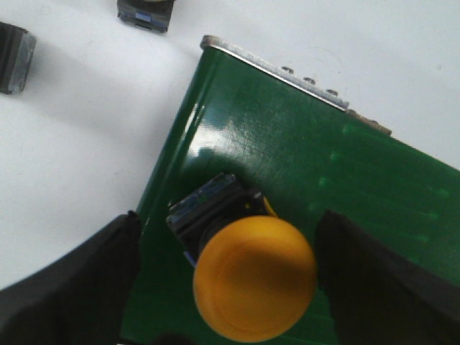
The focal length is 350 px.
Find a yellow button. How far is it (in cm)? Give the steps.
Pixel: (254, 279)
Edges: (208, 325), (300, 233)
Span in pixels = √((300 - 208)² + (325 - 233)²) = 130 px
True span ≈ 4.2 cm
Distance = focal length · true span / span in pixels = 350 · 4.2 / 130 = 11.3 cm
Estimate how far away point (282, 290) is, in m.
0.115
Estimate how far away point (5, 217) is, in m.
0.219
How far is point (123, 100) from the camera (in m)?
0.227
